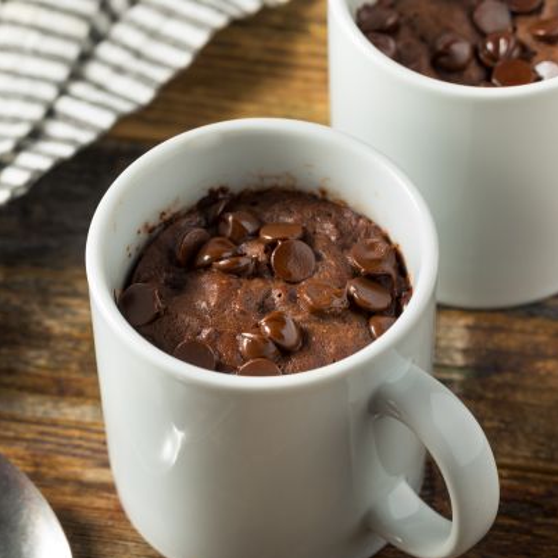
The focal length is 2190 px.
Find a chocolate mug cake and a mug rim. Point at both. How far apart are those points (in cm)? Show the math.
Chocolate mug cake: pixel (265, 283), depth ~ 54.6 cm
Mug rim: pixel (254, 382), depth ~ 50.2 cm
Difference across the image ~ 2.4 cm
Depth difference = 54.6 - 50.2 = 4.4 cm
Straight-line distance = sqrt(difference across the image**2 + depth difference**2) = sqrt(2.4**2 + 4.4**2) = 5.0 cm
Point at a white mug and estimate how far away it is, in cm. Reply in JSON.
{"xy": [286, 428], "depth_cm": 51.2}
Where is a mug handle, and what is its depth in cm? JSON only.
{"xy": [454, 467], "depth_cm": 50.7}
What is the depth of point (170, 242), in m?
0.561
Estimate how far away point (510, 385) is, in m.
0.602
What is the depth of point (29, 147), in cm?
64.8
